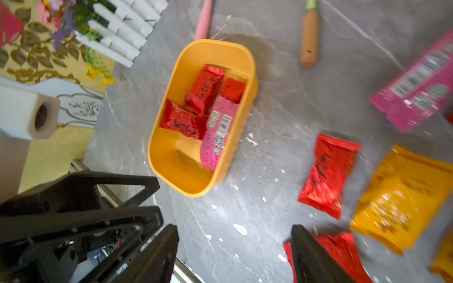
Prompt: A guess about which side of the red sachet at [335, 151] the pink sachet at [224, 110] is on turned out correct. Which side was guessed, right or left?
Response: Left

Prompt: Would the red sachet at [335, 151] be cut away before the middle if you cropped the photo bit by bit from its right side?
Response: Yes

